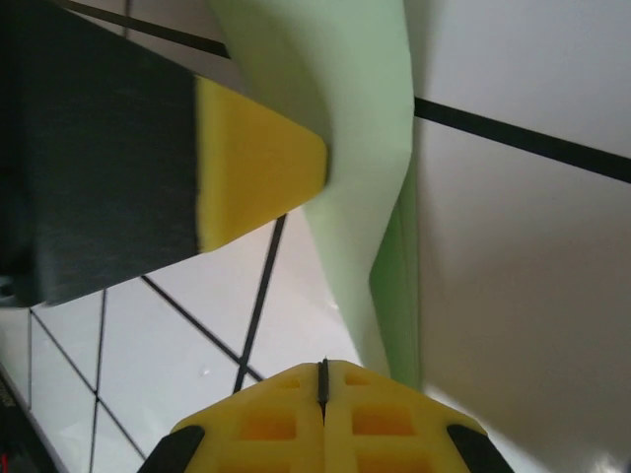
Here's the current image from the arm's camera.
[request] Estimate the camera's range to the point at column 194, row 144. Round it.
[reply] Close to 7 cm.
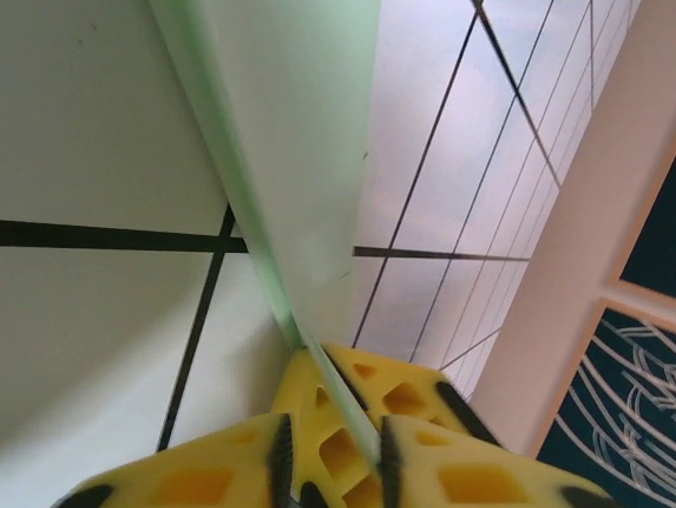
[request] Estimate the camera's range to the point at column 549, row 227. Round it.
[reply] Close to 67 cm.
